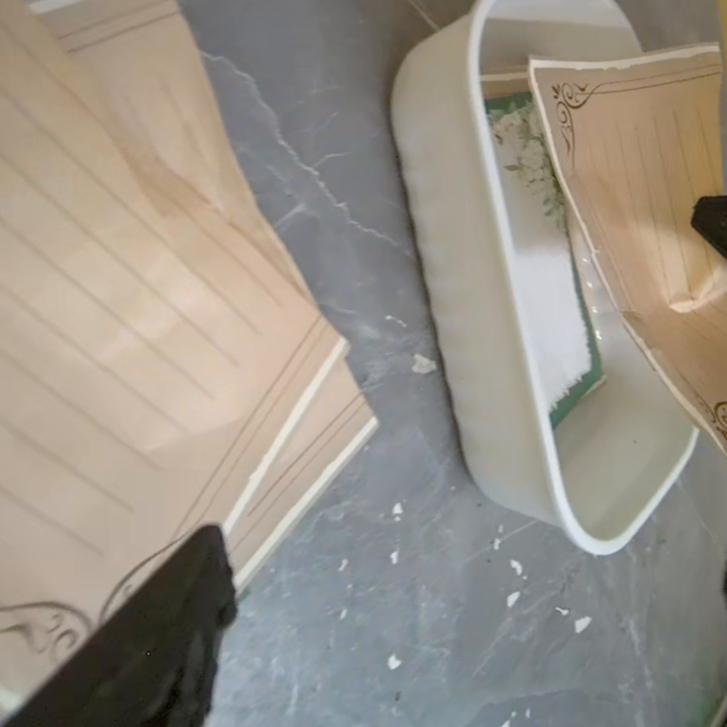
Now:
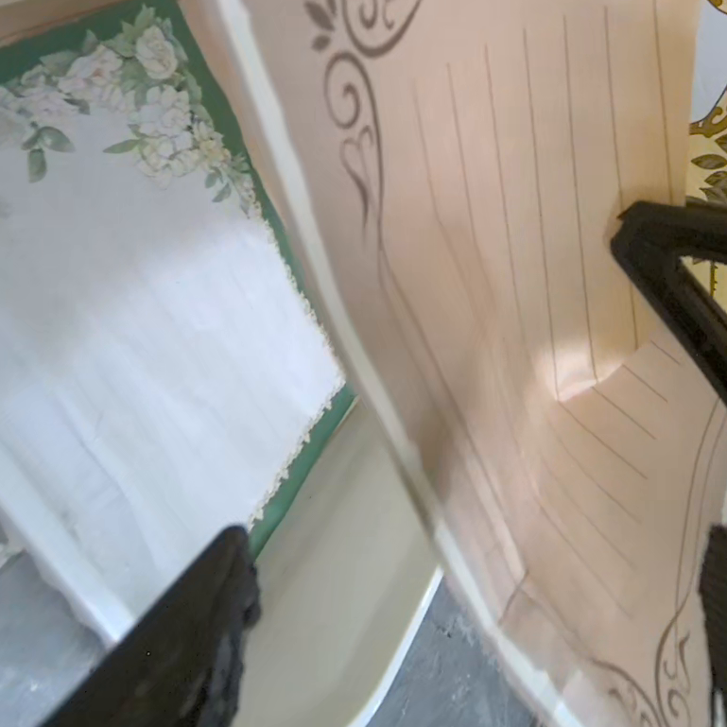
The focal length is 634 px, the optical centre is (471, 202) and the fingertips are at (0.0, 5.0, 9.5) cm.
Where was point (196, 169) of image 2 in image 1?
[540, 193]
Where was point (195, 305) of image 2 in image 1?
[530, 274]
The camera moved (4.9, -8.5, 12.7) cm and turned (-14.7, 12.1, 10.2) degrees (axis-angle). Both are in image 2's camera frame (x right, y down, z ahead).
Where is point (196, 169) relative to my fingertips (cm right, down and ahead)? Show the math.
Same point in image 1: (540, 193)
Lens distortion: small
Corrected for the turn = (540, 193) rotated by (14.7, -12.1, -10.2) degrees = (388, 26)
Disparity in x = 388 − 196 = 192 px
Pixels from centre = 388 − 471 = -83 px
Depth = (focal length × move right − pixels from centre × move ahead) / disparity = (634 × 4.9 − (-83) × 12.7) / 192 = (3106.6 − (-1054.1)) / 192 = 4160.7 / 192 = 21.7 cm
Right of the camera = (x − centre x) × depth / focal length = (196 − 471) × 21.7 / 634 = -9.4 cm
Down from the camera = (y − centre y) × depth / focal length = (169 − 202) × 21.7 / 634 = -1.1 cm
From the fingertips = (right, down, depth) − fingertips = (-9.4, -1.1, 21.7) − (0.0, 5.0, 9.5) = (-9.4, -6.1, 12.2) cm
Between the fingers? no
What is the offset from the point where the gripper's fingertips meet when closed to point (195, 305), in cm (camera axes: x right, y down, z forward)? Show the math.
Same point in image 1: (530, 274)
Lens distortion: small
Corrected for the turn = (530, 274) rotated by (14.7, -12.1, -10.2) degrees = (393, 111)
Disparity in x = 393 − 195 = 198 px
Pixels from centre = 393 − 471 = -78 px
Depth = (focal length × move right − pixels from centre × move ahead) / disparity = (634 × 4.9 − (-78) × 12.7) / 198 = (3106.6 − (-990.6)) / 198 = 4097.2 / 198 = 20.7 cm
Right of the camera ≈ -9.0 cm
Down from the camera ≈ 3.2 cm
From the fingertips = (right, down, depth) − fingertips = (-9.0, 3.2, 20.7) − (0.0, 5.0, 9.5) = (-9.0, -1.8, 11.2) cm
Between the fingers? no
